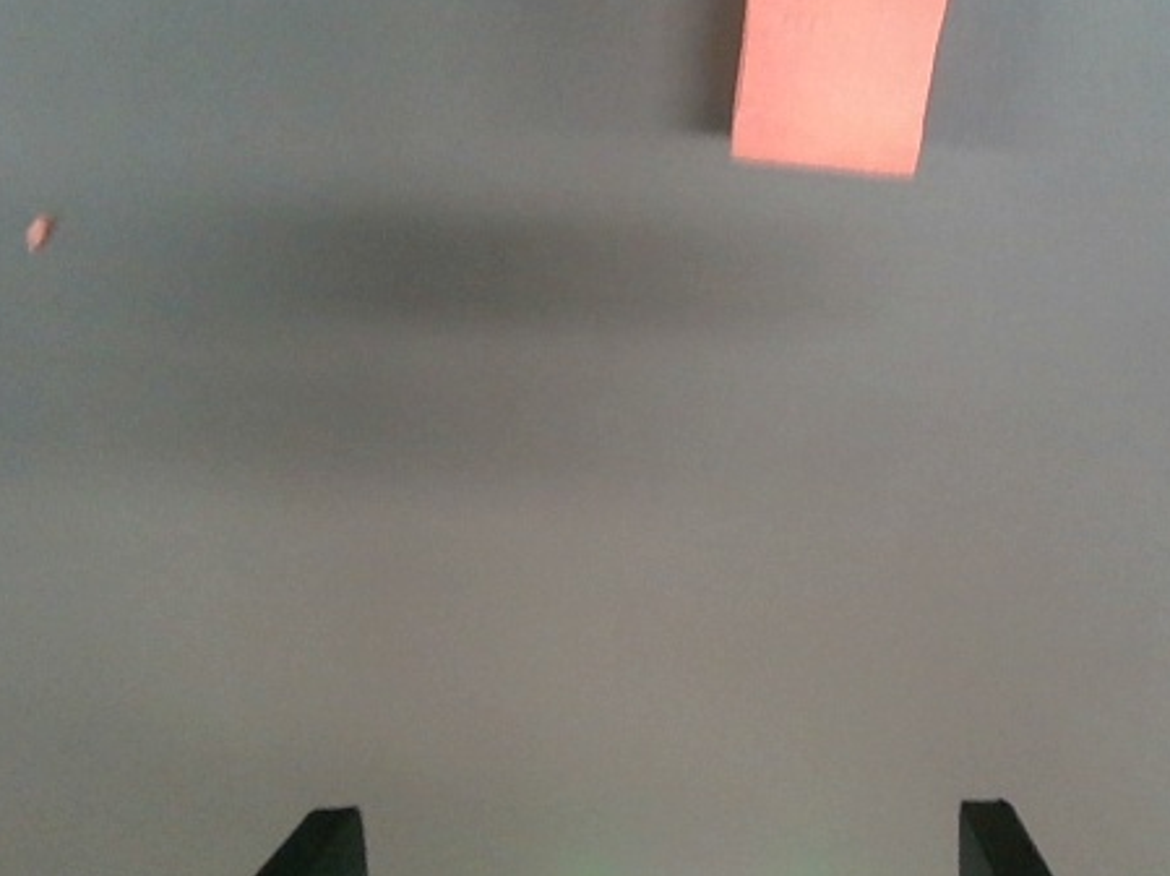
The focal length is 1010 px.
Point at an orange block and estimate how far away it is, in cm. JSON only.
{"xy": [842, 6], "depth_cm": 30.3}
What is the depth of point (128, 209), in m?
0.402
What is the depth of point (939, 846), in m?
0.581
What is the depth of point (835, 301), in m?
0.410
